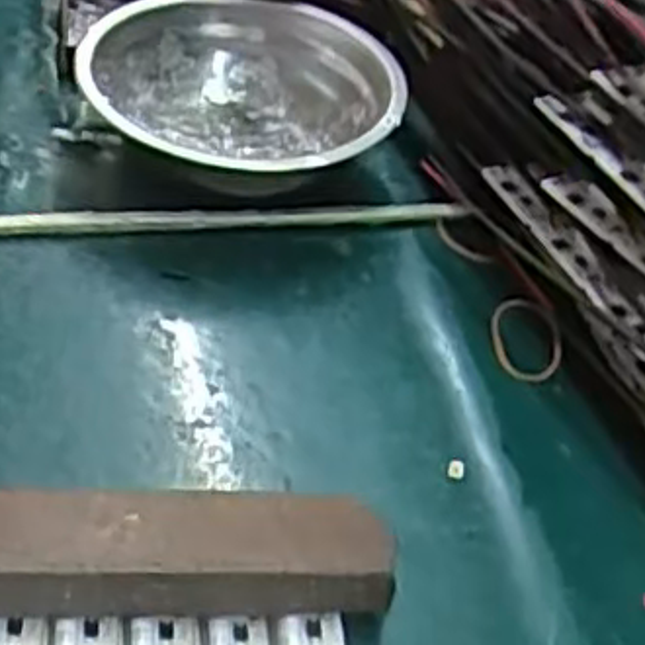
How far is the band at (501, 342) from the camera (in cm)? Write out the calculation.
Edges: (525, 298), (525, 382)
Actual size ≈ 3.0 cm
Size in the image = 382 - 298 = 84 px
Focal length ≈ 1140 px
Depth = focal length * actual size / size in the image = 1140 * 3.0 / 84 = 40.7 cm
